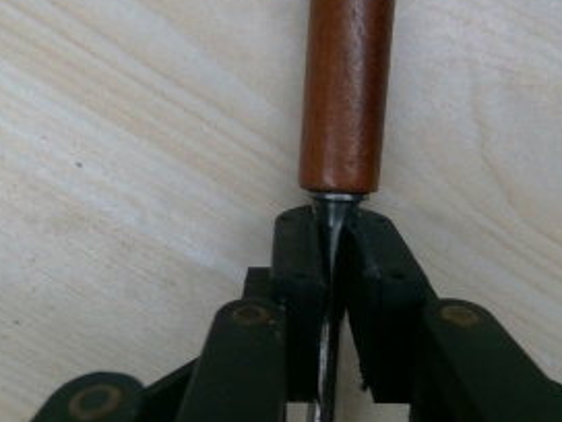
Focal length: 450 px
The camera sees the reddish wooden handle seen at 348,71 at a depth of 7.7 centimetres.
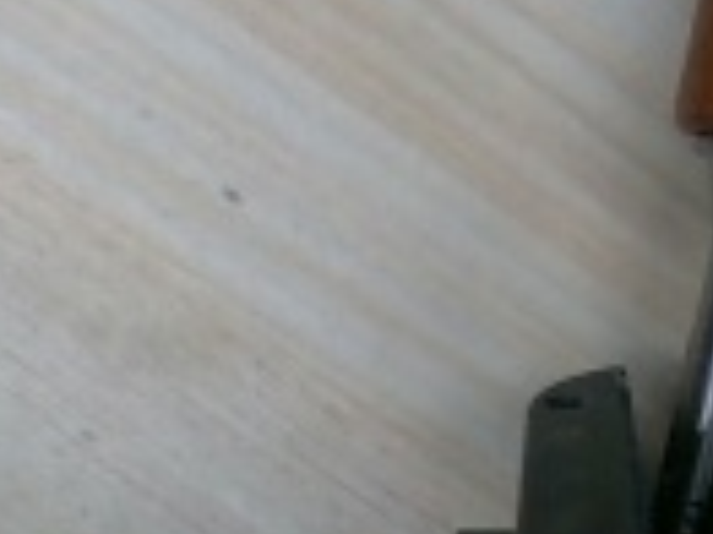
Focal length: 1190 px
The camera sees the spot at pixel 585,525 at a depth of 7.2 centimetres.
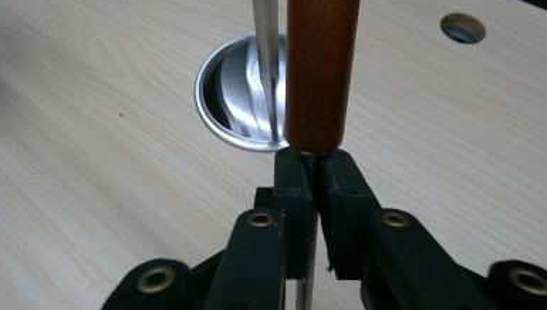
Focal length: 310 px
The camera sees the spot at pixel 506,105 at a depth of 28.9 centimetres.
